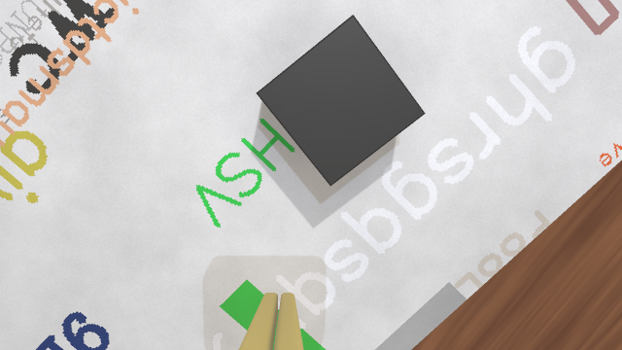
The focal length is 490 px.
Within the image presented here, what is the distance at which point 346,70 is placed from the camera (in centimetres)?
18.3

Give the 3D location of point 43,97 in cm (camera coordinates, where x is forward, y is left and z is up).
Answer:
(22.8, 12.5, 3.6)

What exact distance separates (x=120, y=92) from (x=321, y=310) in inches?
5.78

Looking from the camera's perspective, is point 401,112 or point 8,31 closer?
point 401,112

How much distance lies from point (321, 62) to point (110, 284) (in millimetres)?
158

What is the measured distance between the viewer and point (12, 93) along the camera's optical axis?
8.93 inches

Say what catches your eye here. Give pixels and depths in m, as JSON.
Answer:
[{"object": "block", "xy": [341, 101], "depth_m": 0.186}]

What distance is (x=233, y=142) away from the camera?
0.23 metres

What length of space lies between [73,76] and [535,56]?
0.713ft

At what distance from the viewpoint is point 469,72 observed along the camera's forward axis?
0.757ft

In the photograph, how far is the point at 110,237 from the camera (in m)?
0.24

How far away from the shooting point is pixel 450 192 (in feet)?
0.80

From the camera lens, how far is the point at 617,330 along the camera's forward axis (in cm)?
26.2

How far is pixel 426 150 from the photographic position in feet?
0.78

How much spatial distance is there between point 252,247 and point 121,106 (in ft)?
0.30

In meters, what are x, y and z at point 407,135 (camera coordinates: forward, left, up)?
(0.236, -0.047, 0.019)

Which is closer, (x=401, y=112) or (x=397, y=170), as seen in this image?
(x=401, y=112)

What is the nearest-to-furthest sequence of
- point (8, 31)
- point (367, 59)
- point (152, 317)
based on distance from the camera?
point (367, 59) → point (8, 31) → point (152, 317)
